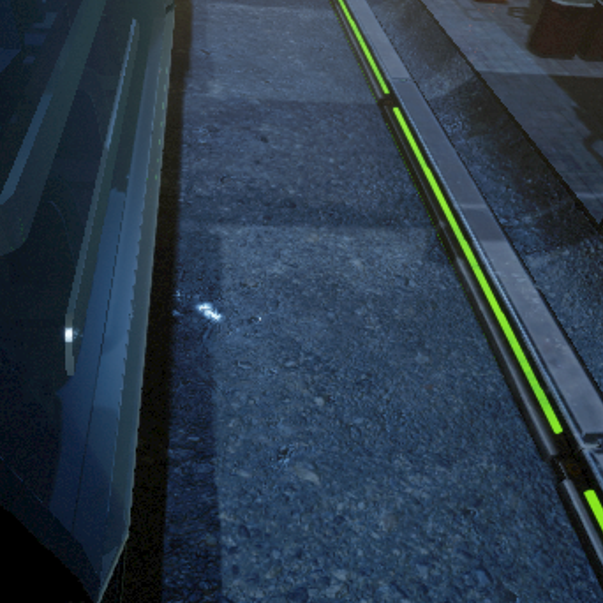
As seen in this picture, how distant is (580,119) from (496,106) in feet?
5.72

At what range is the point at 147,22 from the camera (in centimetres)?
816

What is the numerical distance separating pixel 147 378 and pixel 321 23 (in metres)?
14.7

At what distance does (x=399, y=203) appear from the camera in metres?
11.2

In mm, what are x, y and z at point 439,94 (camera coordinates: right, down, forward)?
(3406, -5068, 14422)

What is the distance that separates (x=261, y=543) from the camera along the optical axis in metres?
5.99

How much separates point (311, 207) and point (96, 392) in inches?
312

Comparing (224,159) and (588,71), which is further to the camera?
(588,71)

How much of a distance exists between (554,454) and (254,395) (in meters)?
3.89

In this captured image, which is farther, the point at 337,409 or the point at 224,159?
the point at 224,159

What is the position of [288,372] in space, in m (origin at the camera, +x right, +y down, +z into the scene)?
(-0.19, 1.02, 7.81)

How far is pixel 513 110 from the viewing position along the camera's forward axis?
12.3 meters

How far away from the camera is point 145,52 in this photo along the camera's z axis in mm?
8422

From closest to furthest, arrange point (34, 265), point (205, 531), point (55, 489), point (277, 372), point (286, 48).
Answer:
1. point (55, 489)
2. point (34, 265)
3. point (205, 531)
4. point (277, 372)
5. point (286, 48)

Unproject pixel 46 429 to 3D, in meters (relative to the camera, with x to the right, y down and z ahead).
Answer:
(-1.85, 0.94, 4.01)

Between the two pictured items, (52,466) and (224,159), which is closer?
(52,466)

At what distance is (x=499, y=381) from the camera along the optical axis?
8111mm

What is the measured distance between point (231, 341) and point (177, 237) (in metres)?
2.59

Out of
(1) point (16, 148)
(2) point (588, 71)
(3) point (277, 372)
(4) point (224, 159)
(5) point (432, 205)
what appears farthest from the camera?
(2) point (588, 71)

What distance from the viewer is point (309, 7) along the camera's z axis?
1926 centimetres

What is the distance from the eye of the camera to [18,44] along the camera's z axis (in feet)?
11.1

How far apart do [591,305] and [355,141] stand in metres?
6.35

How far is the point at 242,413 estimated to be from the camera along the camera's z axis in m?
7.23
